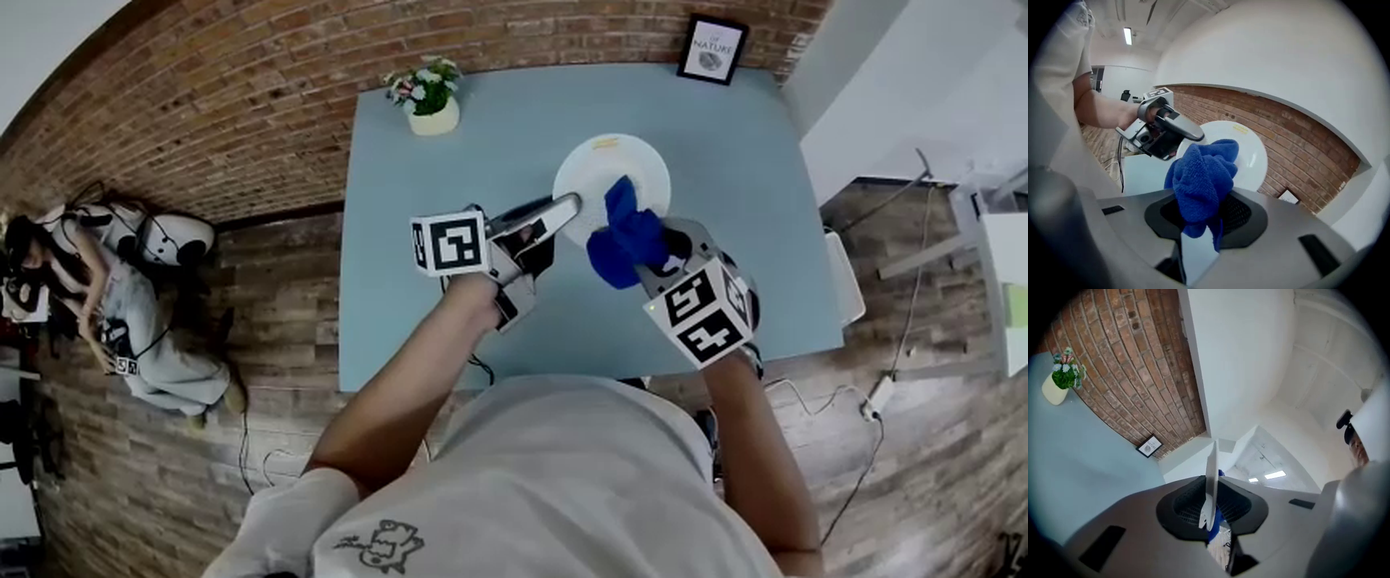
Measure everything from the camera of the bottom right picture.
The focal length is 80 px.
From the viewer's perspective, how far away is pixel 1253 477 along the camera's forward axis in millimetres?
3859

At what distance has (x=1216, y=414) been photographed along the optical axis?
76.8cm

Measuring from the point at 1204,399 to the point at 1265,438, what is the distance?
1099mm

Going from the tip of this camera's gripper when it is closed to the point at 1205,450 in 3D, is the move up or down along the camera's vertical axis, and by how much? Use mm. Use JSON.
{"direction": "down", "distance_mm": 136}

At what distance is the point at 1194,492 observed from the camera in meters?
0.078

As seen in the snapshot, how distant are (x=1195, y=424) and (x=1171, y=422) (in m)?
0.273

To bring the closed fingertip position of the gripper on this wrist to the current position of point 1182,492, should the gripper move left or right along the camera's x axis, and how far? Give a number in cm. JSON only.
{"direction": "left", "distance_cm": 3.1}

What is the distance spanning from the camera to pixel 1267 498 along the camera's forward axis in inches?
1.99

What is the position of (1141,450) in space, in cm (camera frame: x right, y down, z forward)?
(-57.3, 14.1, 61.4)

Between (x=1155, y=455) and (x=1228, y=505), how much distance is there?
3.247 ft

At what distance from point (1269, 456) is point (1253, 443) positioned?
673 mm

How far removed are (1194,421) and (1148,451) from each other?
1.707 ft

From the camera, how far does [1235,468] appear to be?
179.65 inches

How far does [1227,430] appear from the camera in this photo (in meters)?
1.055

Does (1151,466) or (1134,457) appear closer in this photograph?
(1134,457)

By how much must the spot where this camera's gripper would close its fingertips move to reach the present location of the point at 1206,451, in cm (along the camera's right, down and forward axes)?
(-4.0, 15.6, 92.4)

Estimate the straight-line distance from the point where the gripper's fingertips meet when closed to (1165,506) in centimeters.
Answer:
7.4

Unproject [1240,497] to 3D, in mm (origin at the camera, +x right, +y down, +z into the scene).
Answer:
(27, 55, 62)

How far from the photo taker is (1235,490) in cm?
6.8

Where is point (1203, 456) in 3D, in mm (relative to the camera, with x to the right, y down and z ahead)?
(-78, 287, 1081)

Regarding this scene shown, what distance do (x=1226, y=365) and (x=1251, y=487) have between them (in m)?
0.644

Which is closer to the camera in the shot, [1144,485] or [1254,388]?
[1144,485]

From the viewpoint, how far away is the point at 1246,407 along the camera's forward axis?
99.6 centimetres

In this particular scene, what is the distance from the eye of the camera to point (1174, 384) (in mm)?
503

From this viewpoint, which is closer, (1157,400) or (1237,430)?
(1157,400)

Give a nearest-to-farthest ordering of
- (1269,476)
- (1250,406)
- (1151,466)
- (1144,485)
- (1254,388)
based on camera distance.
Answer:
(1144,485) < (1151,466) < (1254,388) < (1250,406) < (1269,476)

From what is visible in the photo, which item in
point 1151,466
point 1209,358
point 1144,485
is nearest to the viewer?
point 1209,358
